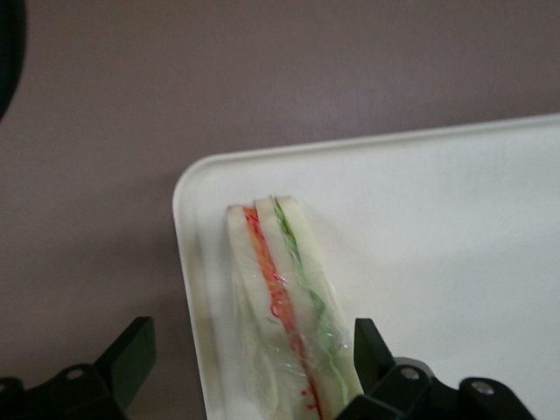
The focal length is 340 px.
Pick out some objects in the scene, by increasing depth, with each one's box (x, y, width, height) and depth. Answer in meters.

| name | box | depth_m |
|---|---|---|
| wrapped sandwich | [228, 198, 134, 222] | 0.164 |
| white tray | [173, 115, 387, 305] | 0.239 |

